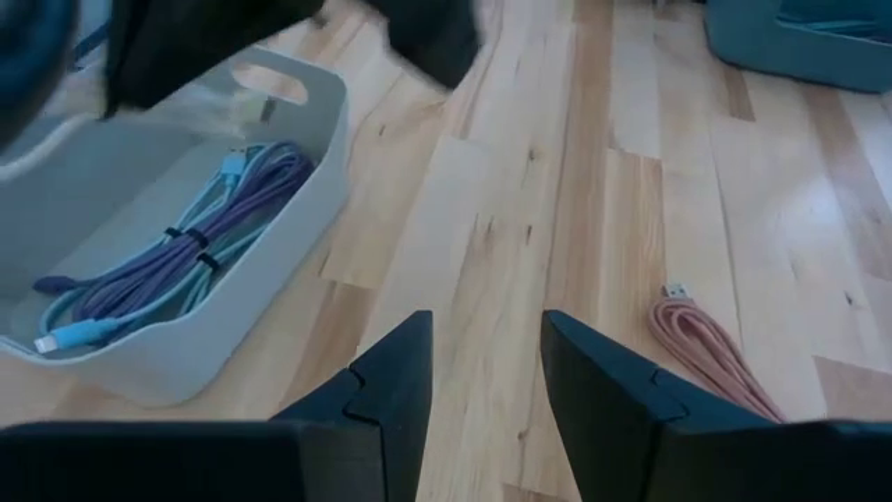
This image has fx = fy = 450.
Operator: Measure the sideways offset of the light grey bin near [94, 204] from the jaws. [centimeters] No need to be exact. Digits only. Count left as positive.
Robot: 23
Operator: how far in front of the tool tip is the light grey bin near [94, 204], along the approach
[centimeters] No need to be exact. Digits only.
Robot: 17
